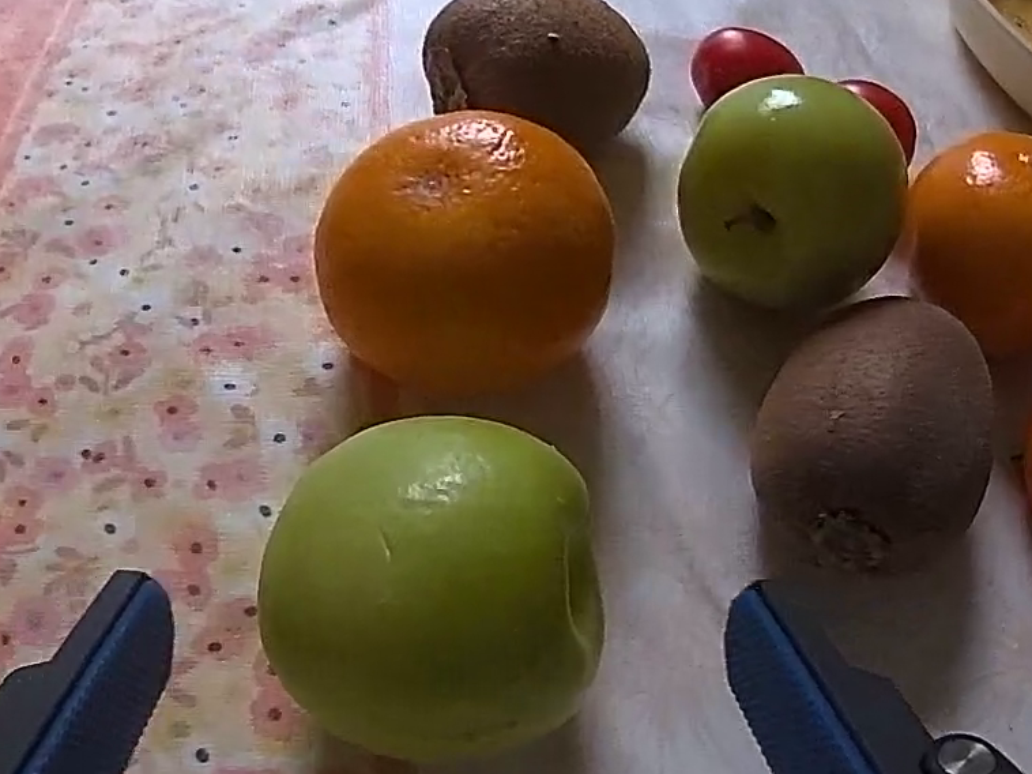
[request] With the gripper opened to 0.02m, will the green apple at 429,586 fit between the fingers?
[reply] No
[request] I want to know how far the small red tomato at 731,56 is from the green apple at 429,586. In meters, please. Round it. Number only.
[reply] 0.18
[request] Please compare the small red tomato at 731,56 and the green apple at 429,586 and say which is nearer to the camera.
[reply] green apple
